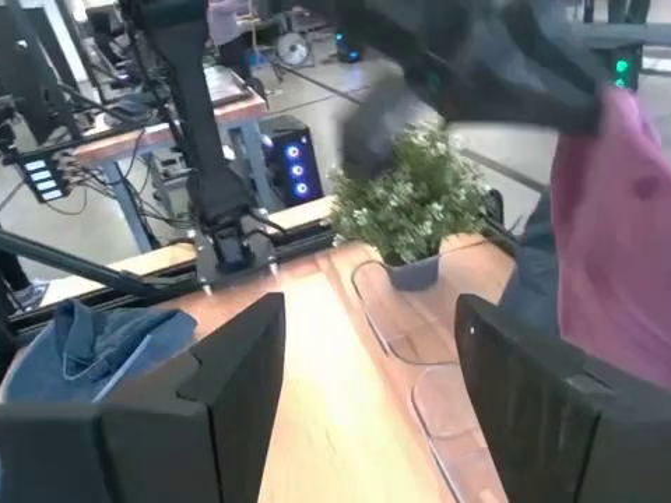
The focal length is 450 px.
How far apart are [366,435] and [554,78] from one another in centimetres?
34.5

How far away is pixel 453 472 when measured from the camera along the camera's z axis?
1.258ft

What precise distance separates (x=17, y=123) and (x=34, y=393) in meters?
1.898

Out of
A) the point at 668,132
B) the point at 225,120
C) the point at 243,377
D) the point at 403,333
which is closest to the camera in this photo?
the point at 243,377

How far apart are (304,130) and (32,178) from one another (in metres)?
1.481

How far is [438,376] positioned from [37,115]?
87.95 inches

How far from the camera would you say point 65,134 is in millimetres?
1960

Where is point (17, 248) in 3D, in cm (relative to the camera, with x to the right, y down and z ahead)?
(-43.6, -0.5, 60.1)

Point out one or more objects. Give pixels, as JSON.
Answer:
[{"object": "red hat", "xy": [640, 266]}]

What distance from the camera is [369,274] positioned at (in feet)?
2.149

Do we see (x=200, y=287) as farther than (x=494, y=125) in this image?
Yes

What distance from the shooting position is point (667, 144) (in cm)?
274.0

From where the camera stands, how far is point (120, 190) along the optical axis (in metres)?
1.903

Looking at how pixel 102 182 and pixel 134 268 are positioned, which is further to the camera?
pixel 102 182

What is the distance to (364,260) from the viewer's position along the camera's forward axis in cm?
69.0

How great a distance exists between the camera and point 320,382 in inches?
19.64

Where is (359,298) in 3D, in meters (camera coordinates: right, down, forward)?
(0.033, 0.064, 0.615)

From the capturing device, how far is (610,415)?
0.189 ft
